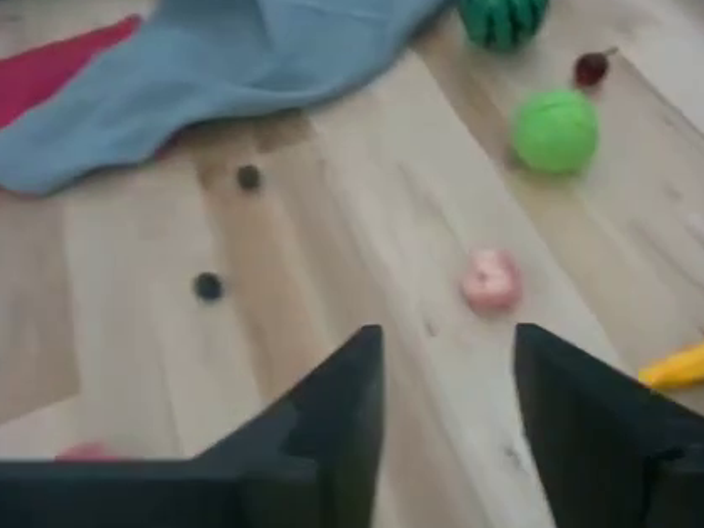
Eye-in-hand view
If the photo were rotated 360 degrees, which side would the green ball end up on, right or left?
right
If the frame stays fixed, which way must the picture move to put the green ball in the centre, right or left?
left
For the slowest grab of the striped melon, should the gripper parked at the left or right edge of the picture be used?
left
Which direction of camera yaw, left or right, would take the striped melon farther from the middle of the image?
left
